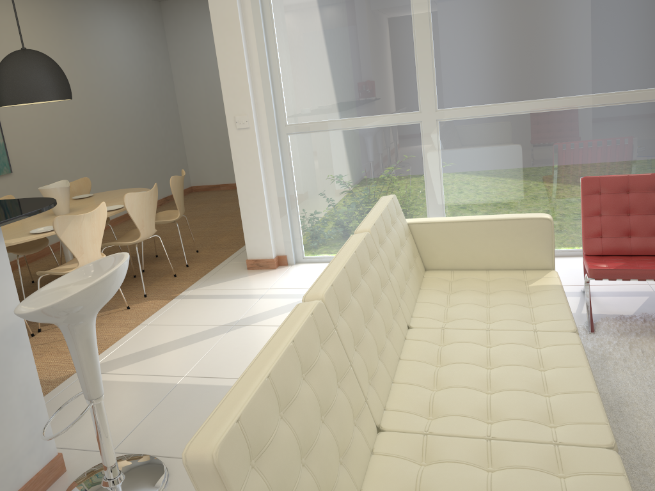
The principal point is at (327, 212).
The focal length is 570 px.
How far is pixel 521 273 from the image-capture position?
10.3 feet

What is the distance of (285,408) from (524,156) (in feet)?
11.9

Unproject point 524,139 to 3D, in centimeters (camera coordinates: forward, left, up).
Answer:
(447, -156, 57)

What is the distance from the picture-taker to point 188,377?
3.34m

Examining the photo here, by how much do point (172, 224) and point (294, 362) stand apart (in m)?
6.37

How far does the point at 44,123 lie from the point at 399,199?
450cm

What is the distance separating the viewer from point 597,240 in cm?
360

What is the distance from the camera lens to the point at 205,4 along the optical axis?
9.06 metres

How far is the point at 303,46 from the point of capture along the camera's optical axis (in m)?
4.75

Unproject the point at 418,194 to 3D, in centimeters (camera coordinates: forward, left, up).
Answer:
(480, -77, 15)

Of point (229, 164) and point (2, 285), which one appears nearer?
point (2, 285)

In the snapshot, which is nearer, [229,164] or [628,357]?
[628,357]

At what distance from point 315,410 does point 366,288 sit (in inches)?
30.8

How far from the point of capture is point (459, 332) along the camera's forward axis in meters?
2.52

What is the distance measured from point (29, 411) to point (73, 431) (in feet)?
1.85

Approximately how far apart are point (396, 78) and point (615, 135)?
1.73 meters

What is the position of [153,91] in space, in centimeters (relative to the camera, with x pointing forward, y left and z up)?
(894, 275, 191)

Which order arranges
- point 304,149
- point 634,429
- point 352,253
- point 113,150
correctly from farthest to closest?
point 113,150 > point 304,149 > point 634,429 > point 352,253

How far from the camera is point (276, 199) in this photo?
200 inches

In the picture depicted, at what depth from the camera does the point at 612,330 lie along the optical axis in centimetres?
329

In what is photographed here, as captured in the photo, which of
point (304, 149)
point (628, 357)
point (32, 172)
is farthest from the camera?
point (32, 172)

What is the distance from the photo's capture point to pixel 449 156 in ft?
15.3

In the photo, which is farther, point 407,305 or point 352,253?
point 407,305
